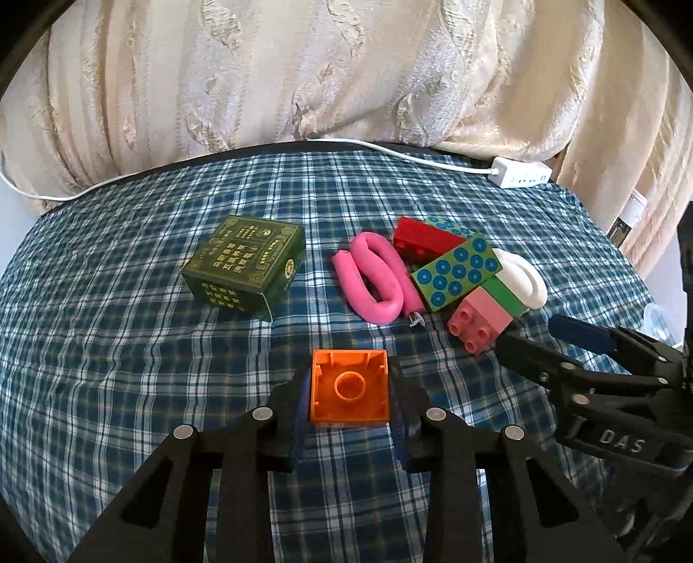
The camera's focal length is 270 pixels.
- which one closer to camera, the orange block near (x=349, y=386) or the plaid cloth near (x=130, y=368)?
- It's the orange block.
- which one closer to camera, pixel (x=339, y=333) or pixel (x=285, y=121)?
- It's pixel (x=339, y=333).
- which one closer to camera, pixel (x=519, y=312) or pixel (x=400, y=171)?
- It's pixel (x=519, y=312).
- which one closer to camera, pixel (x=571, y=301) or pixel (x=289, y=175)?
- It's pixel (x=571, y=301).
